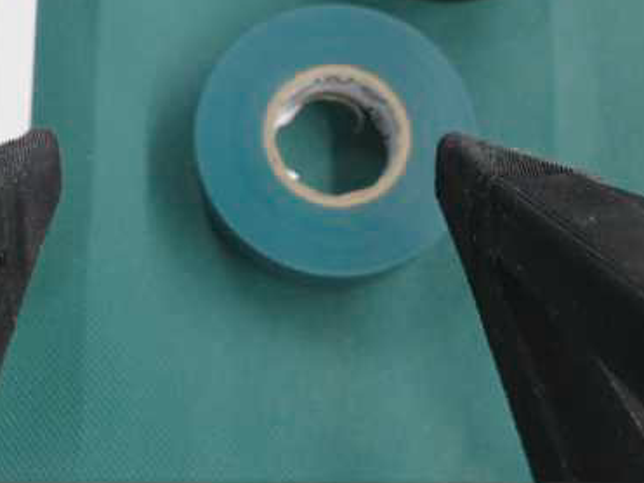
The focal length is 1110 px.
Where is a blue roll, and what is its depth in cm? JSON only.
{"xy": [356, 58], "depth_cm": 28.5}
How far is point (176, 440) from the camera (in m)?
0.268
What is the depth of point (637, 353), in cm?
9.5
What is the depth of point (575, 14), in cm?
30.9
